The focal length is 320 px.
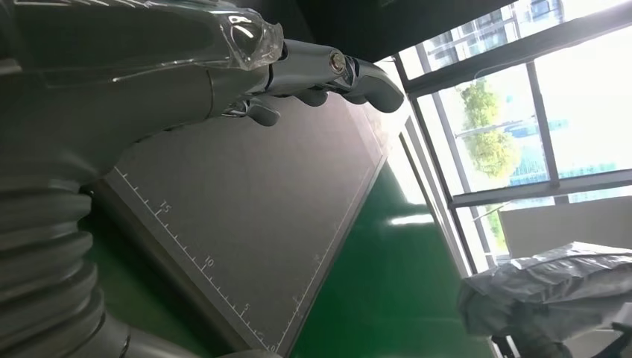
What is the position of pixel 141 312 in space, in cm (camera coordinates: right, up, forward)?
(-10.6, -8.0, 19.4)

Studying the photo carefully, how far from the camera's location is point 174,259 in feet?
0.670

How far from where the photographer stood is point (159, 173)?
0.677ft

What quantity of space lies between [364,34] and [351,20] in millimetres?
22

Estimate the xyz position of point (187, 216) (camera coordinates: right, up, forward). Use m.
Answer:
(-0.086, -0.024, 0.217)

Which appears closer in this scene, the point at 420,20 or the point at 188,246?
the point at 188,246

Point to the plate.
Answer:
(246, 209)

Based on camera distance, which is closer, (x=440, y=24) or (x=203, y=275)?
(x=203, y=275)

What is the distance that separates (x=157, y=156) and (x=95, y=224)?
5.3 cm

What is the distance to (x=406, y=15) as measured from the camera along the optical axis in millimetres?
341

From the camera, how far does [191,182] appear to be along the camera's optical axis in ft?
0.738

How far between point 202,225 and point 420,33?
0.301 m

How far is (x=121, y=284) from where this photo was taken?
0.189 meters

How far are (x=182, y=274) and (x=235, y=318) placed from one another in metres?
0.054

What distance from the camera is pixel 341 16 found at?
372 millimetres

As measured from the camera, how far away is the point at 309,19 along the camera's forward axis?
391mm

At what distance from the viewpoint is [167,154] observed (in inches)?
8.43
